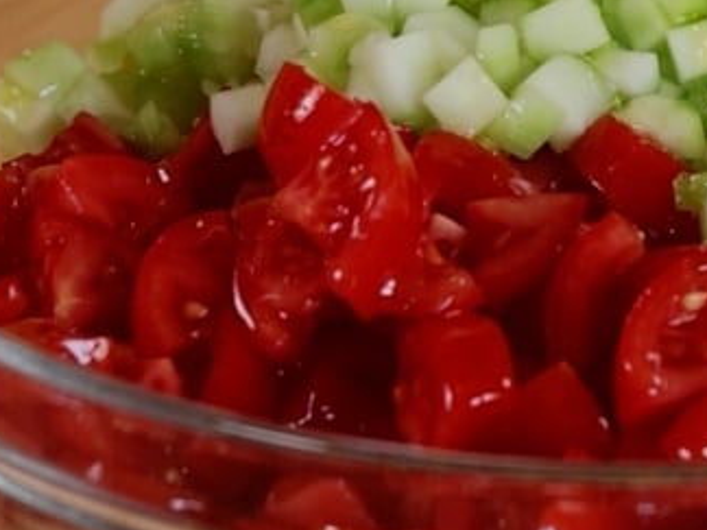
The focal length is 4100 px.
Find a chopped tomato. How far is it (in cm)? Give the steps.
Location: (356, 201)
Edges: (276, 75), (428, 312)
Span in pixels = √((428 - 276)² + (312 - 75)²) = 282 px
Physical span ≈ 3.5 cm
Distance from the camera = focal length · physical span / span in pixels = 4100 · 3.5 / 282 = 50.9 cm
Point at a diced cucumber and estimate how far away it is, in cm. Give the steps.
Location: (550, 105)
Edges: (492, 140), (601, 77)
Span in pixels = √((601 - 492)² + (140 - 77)²) = 126 px
Physical span ≈ 1.7 cm
Distance from the camera = focal length · physical span / span in pixels = 4100 · 1.7 / 126 = 55.3 cm
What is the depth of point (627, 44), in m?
0.555
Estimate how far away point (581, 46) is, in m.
0.547
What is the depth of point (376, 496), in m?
0.453
